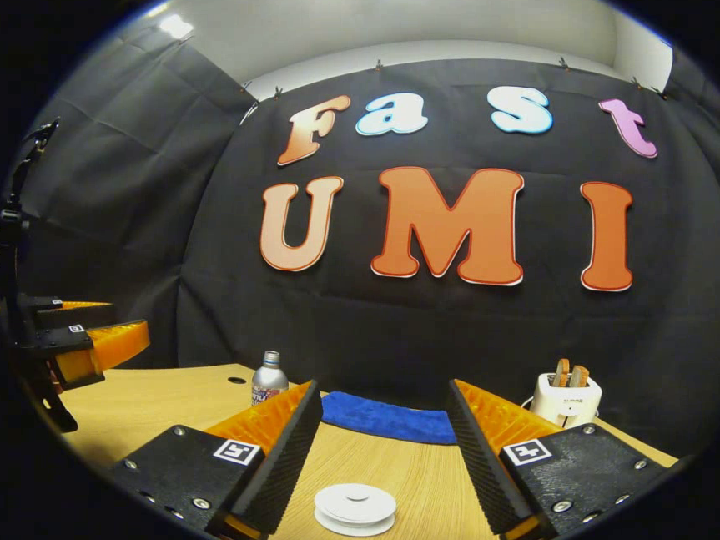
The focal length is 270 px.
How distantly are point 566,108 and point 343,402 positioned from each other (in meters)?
1.133

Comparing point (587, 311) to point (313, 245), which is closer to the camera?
point (587, 311)

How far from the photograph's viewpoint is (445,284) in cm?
57.8

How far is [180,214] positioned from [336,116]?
0.734m

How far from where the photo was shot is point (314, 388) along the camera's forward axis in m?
0.142

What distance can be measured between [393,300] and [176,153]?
1.044 metres

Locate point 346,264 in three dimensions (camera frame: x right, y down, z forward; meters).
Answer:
(-0.035, -0.017, 0.687)

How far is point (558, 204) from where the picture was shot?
18.45 inches

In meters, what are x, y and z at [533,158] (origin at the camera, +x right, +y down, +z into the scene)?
(0.426, -0.321, 0.506)

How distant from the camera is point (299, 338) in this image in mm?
719

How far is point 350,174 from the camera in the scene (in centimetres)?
72.8

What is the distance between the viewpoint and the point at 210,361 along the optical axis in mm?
810

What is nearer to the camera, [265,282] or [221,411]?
[221,411]

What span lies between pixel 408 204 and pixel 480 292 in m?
0.297

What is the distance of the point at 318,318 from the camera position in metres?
0.702

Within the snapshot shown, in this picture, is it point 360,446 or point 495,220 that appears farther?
point 495,220

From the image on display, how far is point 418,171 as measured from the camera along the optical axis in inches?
25.06

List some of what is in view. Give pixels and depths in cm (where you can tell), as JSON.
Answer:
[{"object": "blue cloth", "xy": [390, 418], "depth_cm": 50.1}, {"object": "white teacup lid", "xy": [354, 503]}, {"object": "wooden table", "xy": [423, 478]}, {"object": "bottle", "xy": [269, 378], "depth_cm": 38.1}, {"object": "white toaster", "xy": [566, 395], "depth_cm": 27.6}]
